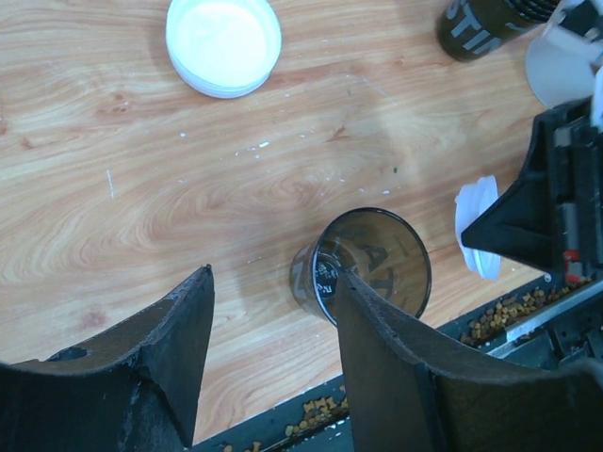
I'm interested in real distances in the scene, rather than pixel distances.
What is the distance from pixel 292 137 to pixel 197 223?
117mm

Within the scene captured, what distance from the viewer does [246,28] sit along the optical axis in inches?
13.40

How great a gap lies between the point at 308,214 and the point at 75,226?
189 mm

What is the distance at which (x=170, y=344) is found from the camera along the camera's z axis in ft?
0.280

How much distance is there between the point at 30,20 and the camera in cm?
31.0

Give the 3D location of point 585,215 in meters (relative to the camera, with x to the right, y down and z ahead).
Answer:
(0.154, -0.006, 0.229)

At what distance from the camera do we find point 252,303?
335 millimetres

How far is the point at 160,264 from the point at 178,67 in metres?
0.159

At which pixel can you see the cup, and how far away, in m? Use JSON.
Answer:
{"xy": [363, 264], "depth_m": 0.345}

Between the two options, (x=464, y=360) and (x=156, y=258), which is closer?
(x=464, y=360)

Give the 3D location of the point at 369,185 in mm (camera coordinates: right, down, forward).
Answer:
(64, -39, 392)

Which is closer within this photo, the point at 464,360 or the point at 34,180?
the point at 464,360

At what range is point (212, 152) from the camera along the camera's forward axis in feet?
1.128

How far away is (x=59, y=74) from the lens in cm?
31.1

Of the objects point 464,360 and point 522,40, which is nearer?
point 464,360

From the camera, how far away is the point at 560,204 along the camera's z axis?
24.1 cm

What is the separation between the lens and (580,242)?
237 millimetres

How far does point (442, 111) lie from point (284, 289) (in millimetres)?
255
